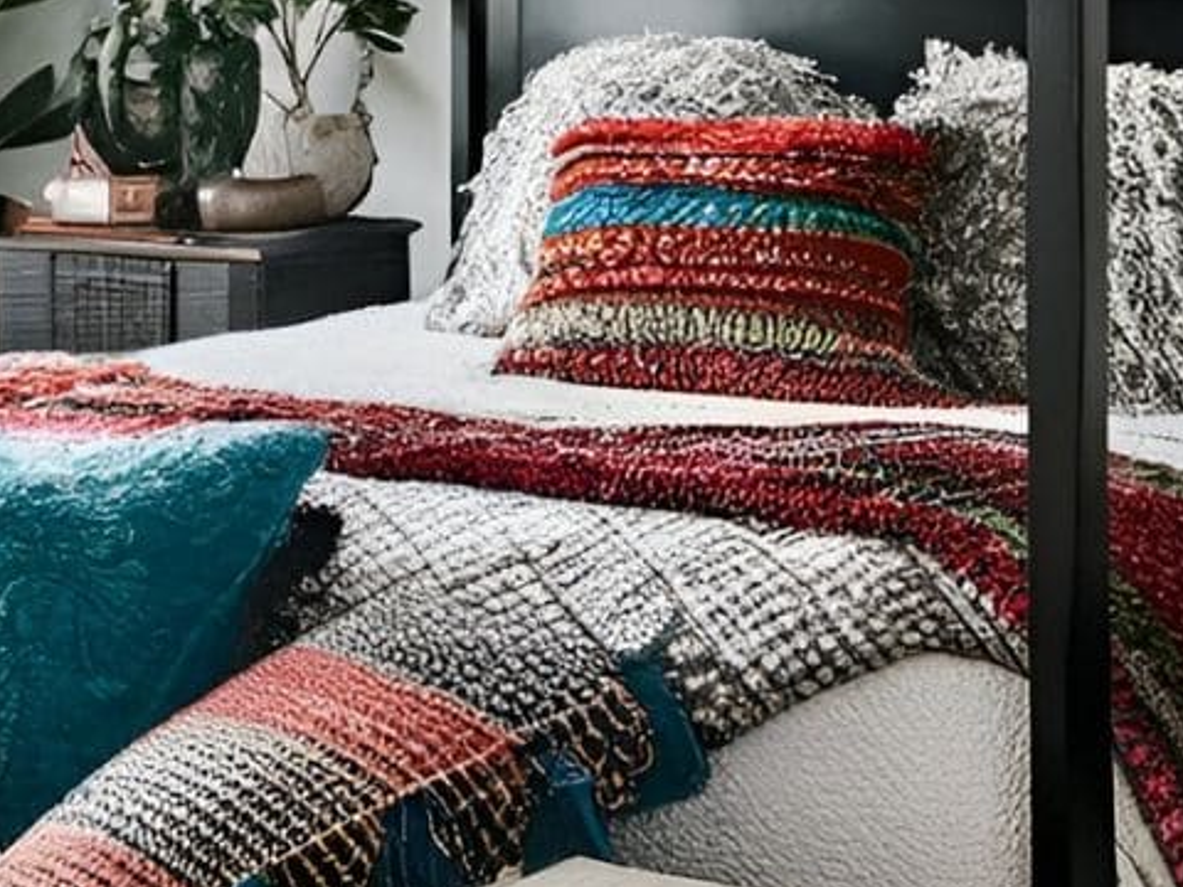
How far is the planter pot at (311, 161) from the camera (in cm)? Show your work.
Opposite edges: (241, 181), (374, 180)
Real span ≈ 20.1 cm
Apparent span = √((374 - 241)² + (181 - 180)²) = 133 px
Focal length ≈ 3360 px
Distance = focal length · real span / apparent span = 3360 · 20.1 / 133 = 507.8 cm
